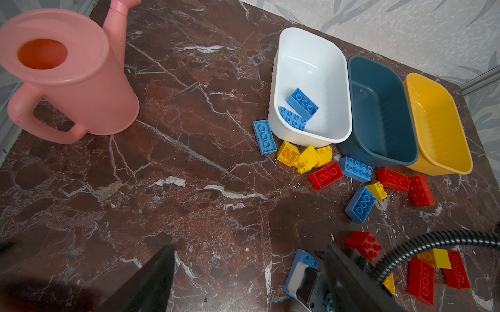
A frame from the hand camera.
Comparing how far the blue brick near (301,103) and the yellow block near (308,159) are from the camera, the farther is the blue brick.
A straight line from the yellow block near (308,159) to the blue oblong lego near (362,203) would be 6 inches long.
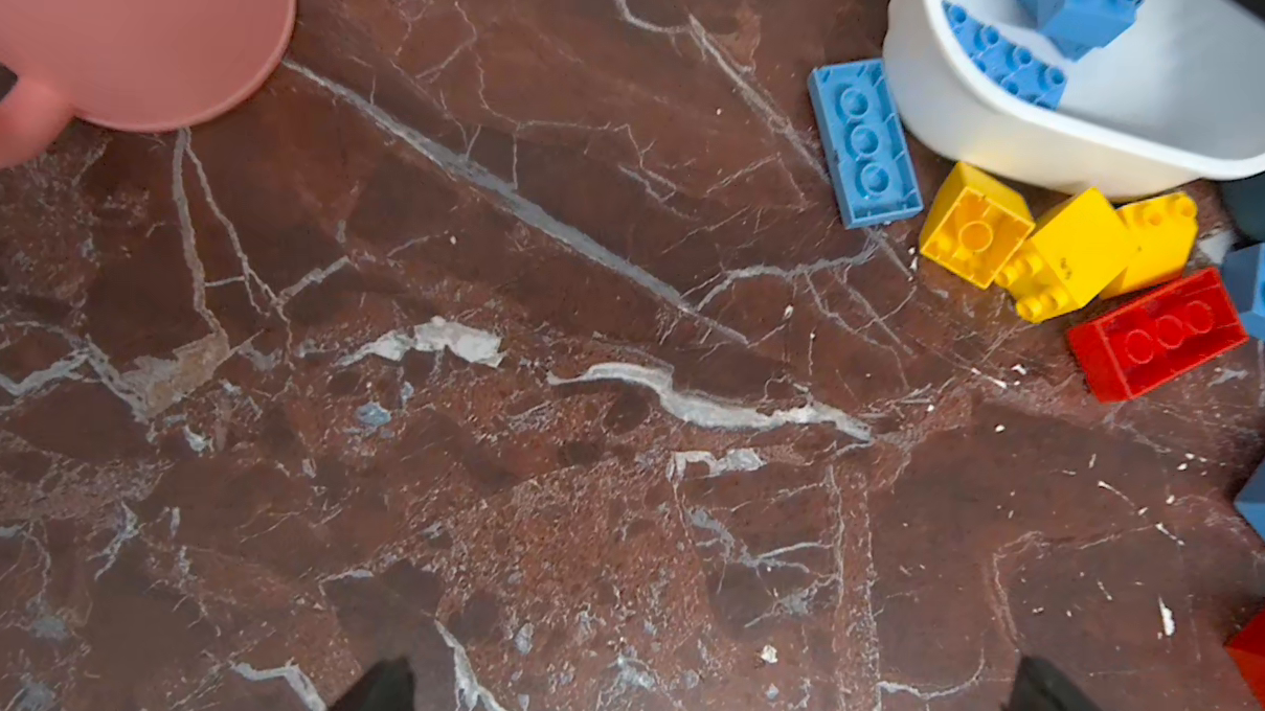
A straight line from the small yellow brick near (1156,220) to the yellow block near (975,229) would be 3 inches long.
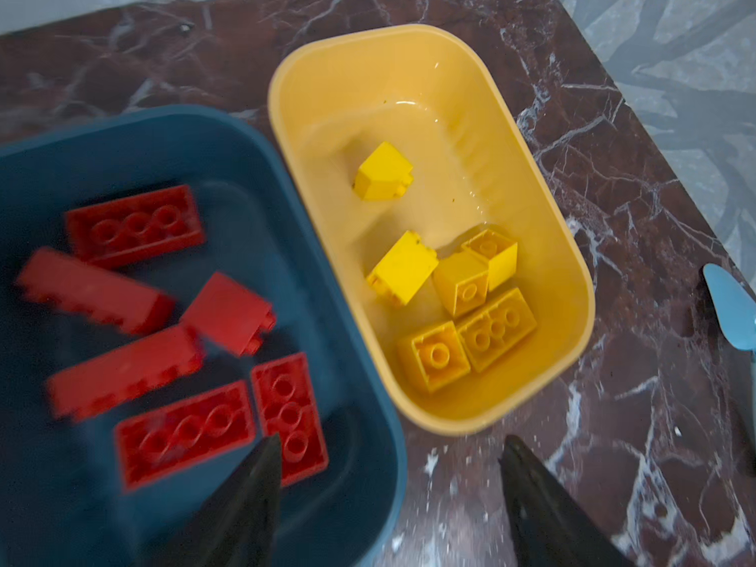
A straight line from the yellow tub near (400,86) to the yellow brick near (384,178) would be 4 inches long.
